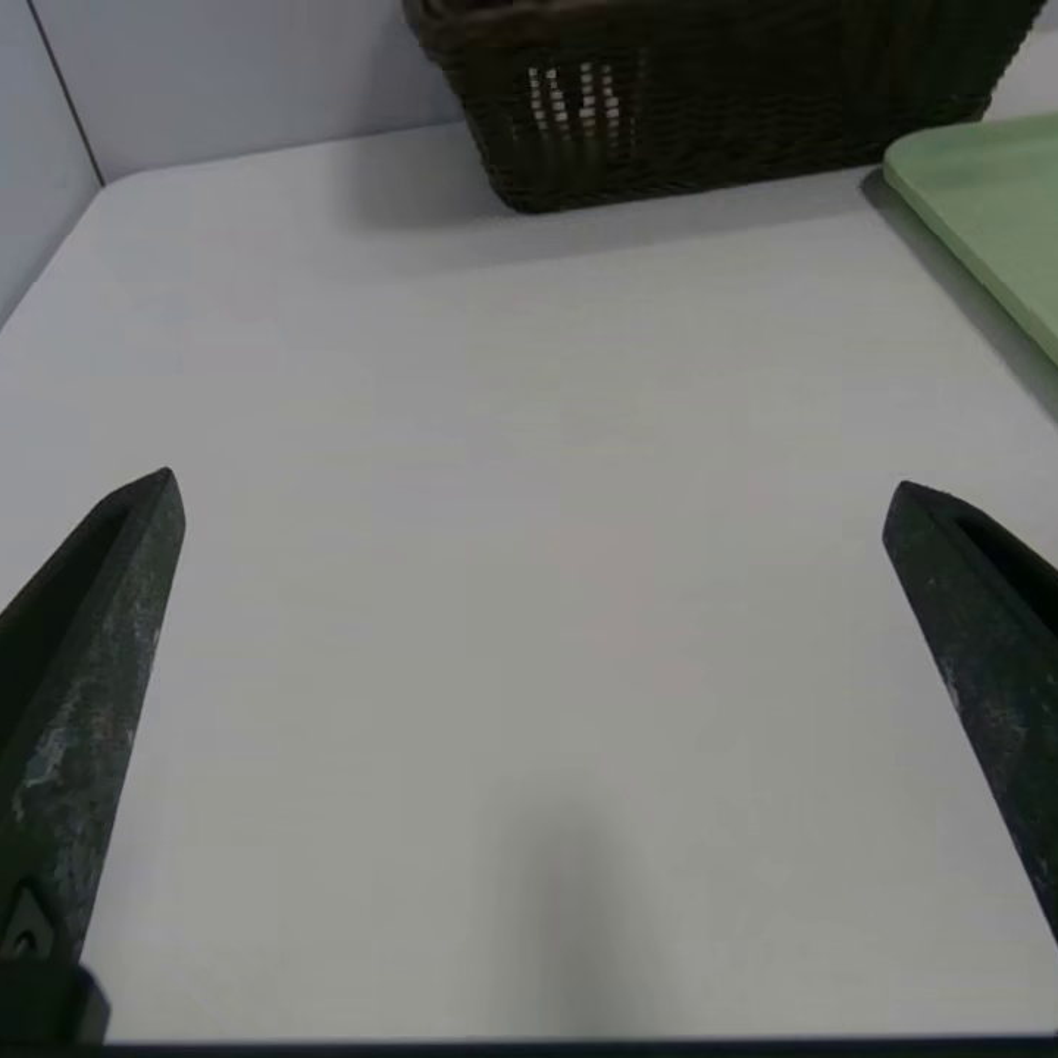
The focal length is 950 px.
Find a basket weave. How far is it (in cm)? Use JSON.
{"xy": [632, 97], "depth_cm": 41.6}
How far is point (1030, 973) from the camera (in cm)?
17.6
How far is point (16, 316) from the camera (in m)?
0.472
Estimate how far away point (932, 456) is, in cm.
29.0
